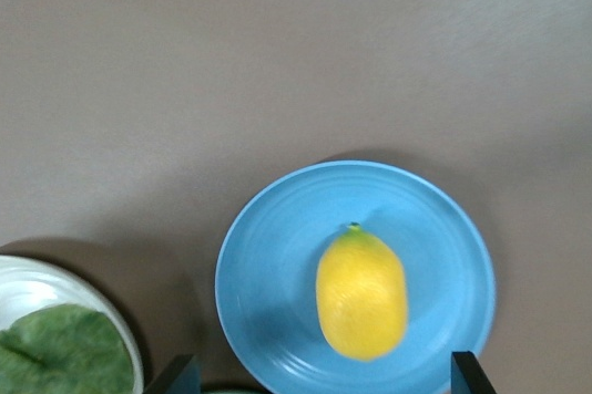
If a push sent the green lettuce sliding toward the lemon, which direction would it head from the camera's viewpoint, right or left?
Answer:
Right.
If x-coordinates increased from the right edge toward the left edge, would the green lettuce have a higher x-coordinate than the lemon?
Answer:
Yes.
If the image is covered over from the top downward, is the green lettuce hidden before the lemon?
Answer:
No.
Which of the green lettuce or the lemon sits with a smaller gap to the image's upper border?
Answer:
The lemon.
